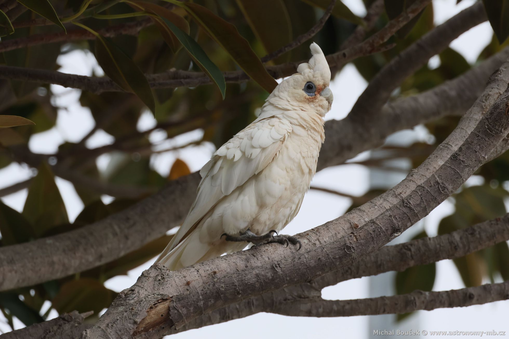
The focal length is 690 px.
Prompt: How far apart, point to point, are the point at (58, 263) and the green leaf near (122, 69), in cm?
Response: 31.3 cm

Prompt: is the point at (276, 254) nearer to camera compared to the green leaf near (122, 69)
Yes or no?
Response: Yes

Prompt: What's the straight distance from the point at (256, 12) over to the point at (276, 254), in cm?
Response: 40.0 cm

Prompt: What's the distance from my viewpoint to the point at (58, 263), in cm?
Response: 101.7 cm

